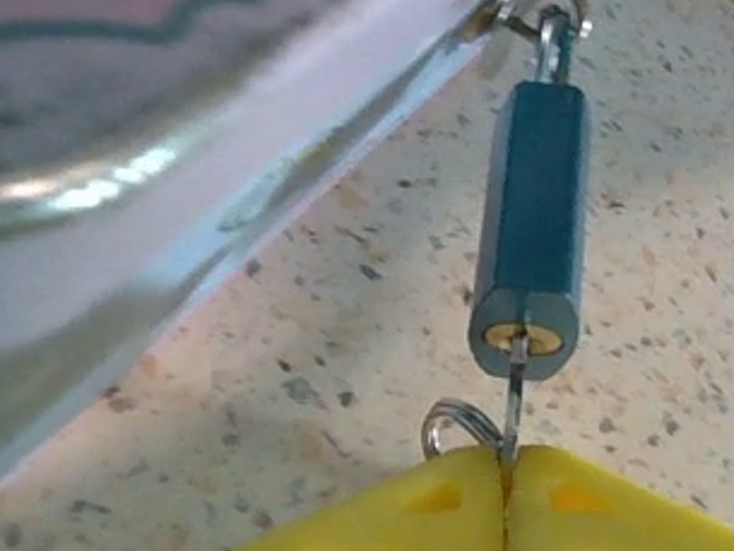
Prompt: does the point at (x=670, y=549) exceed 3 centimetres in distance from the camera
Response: Yes

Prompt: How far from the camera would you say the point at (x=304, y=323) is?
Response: Roughly 12.5 centimetres

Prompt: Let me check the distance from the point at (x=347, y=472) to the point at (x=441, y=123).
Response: Roughly 6.1 centimetres

